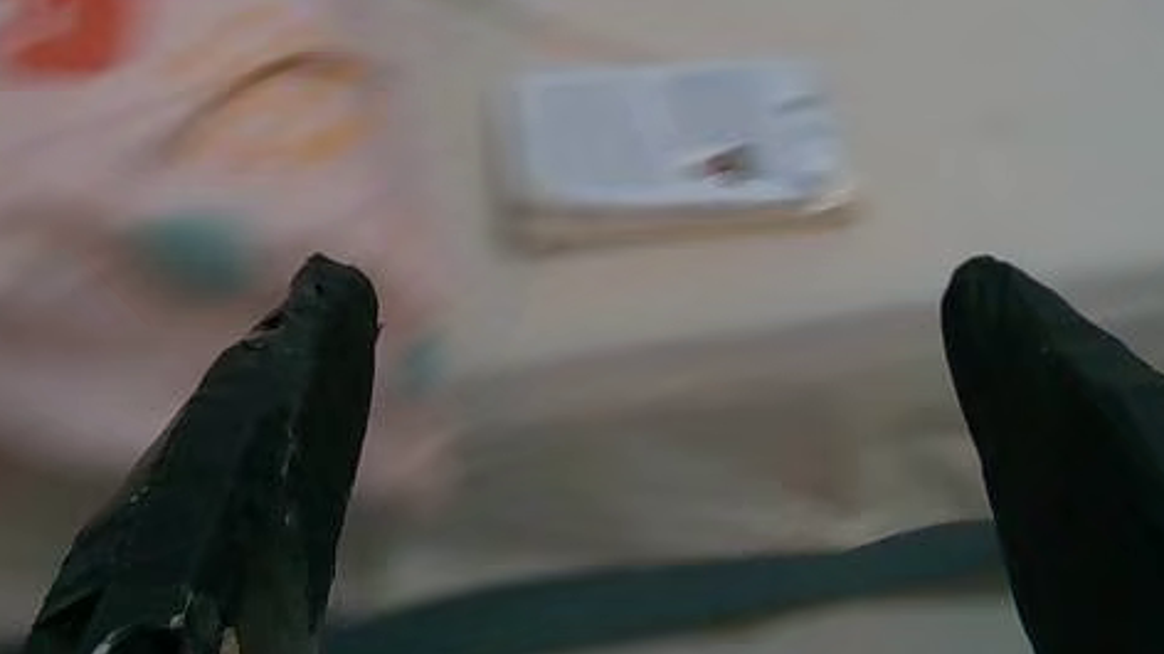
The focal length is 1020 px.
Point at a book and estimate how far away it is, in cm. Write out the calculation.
Position in the image: (612, 154)
Edge pixels: (498, 164), (839, 133)
Size in pixels = √((839 − 498)² + (164 − 133)²) = 342 px
Physical size ≈ 20.3 cm
Distance from the camera = focal length × physical size ÷ size in pixels = 1020 × 20.3 ÷ 342 = 60.5 cm
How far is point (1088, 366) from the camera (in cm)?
8.2
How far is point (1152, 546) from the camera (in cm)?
6.9
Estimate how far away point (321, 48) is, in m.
0.486
